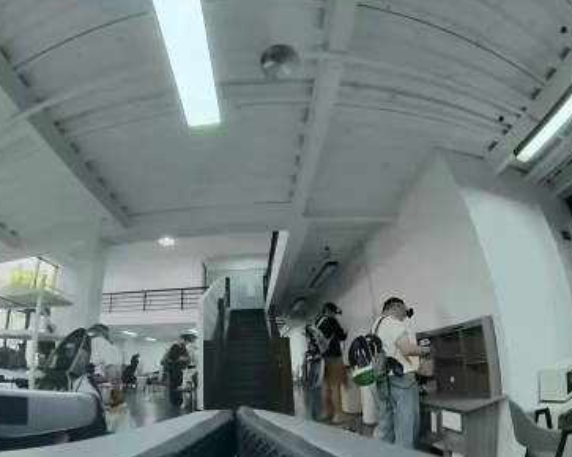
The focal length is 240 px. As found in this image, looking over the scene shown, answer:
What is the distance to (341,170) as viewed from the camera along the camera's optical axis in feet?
8.737

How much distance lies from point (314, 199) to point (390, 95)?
140.9 centimetres

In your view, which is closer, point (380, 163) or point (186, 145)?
point (186, 145)

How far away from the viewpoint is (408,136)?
7.602 feet

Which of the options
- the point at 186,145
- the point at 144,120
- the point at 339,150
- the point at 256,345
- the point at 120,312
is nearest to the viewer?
the point at 144,120

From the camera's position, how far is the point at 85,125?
5.228 ft

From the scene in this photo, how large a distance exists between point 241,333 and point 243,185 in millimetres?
4258

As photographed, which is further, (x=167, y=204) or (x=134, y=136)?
(x=167, y=204)

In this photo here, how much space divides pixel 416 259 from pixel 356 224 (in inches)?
43.33

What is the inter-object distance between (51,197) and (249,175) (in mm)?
2378

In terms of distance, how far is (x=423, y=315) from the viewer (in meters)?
2.465

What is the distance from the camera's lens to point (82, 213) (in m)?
2.438

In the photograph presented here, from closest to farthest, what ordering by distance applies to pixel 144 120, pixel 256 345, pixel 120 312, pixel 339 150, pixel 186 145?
pixel 144 120 → pixel 186 145 → pixel 339 150 → pixel 120 312 → pixel 256 345

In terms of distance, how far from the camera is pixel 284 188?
9.107 feet

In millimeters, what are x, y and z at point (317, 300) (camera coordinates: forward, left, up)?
(5466, -773, -1637)

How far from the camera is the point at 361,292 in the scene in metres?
3.936

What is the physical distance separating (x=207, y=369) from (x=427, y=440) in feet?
11.980

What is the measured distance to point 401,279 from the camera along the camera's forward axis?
296.5 centimetres

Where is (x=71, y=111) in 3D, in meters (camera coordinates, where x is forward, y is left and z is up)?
(1.442, 1.614, 1.074)

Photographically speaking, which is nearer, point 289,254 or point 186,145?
point 186,145

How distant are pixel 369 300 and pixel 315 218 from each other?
5.561 feet

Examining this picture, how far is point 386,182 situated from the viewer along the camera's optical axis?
9.353 ft

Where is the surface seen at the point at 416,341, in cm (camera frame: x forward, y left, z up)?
(236.0, -149.0, -113.9)
